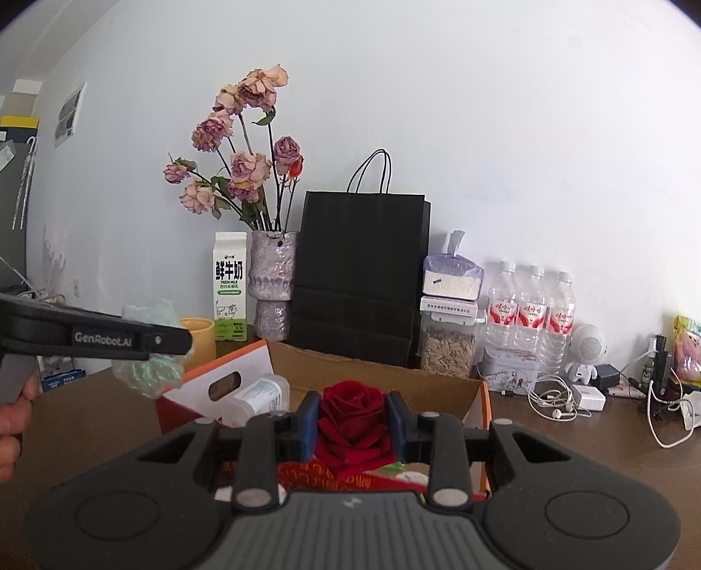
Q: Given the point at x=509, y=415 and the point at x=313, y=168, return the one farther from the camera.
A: Between the point at x=509, y=415 and the point at x=313, y=168, the one lying at greater depth is the point at x=313, y=168.
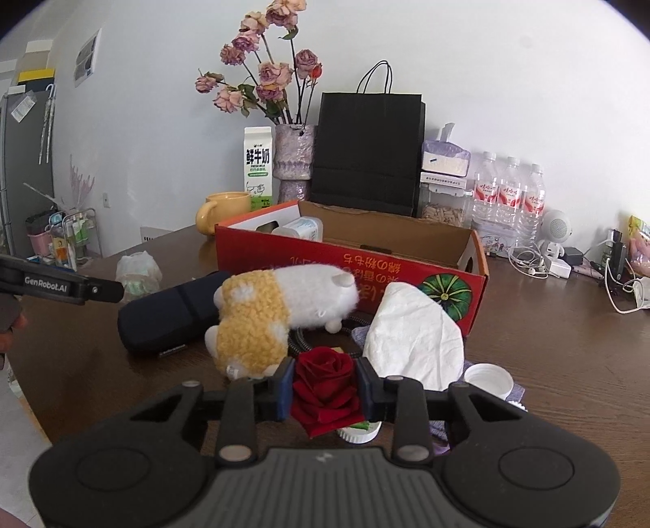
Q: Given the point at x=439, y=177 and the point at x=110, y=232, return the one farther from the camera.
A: Between the point at x=439, y=177 and the point at x=110, y=232, the one lying at greater depth is the point at x=110, y=232.
